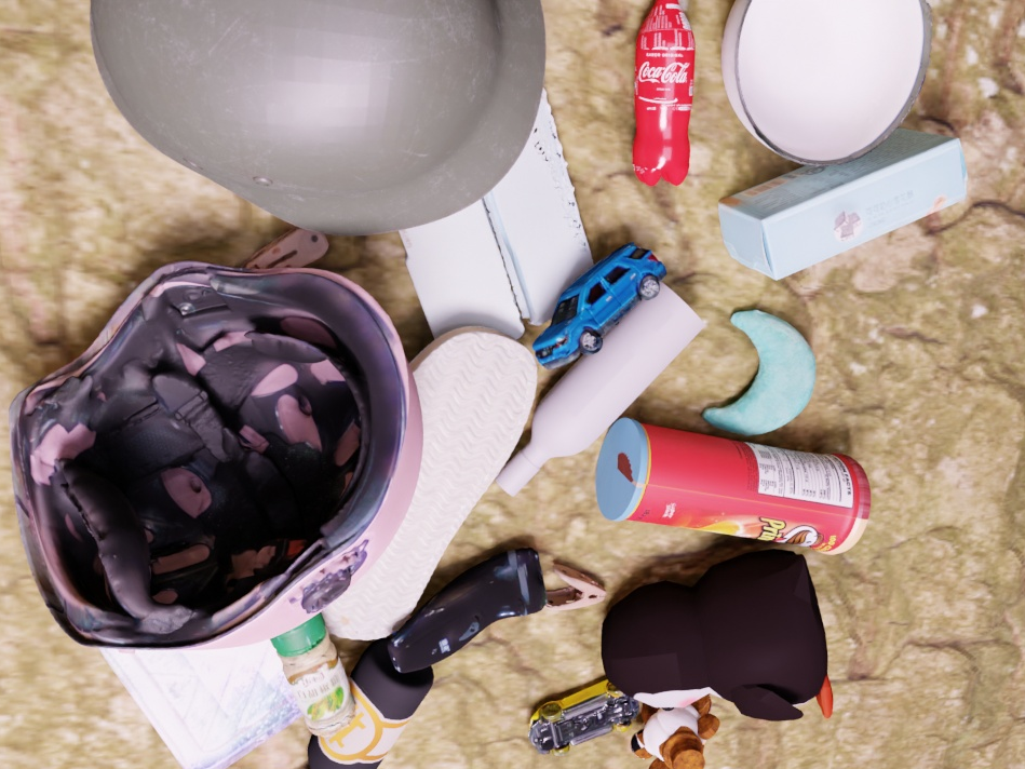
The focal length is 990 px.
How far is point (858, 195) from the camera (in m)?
0.73
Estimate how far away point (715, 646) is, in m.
0.76
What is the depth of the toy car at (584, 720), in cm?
87.9
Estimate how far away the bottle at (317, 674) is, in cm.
71.6
